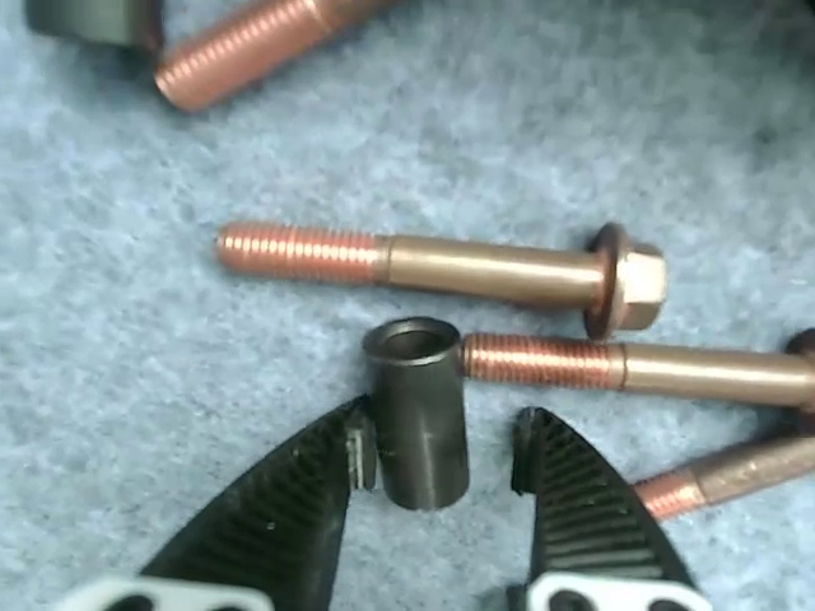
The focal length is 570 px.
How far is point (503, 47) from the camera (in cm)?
9.0
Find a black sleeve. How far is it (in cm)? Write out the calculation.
Location: (418, 427)
Opposite edges: (408, 318), (432, 510)
Size in pixels = √((432 − 408)² + (510 − 318)²) = 193 px
Actual size ≈ 3.6 cm
Depth = focal length × actual size ÷ size in pixels = 570 × 3.6 ÷ 193 = 10.6 cm
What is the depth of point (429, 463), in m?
0.103
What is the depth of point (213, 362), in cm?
11.4
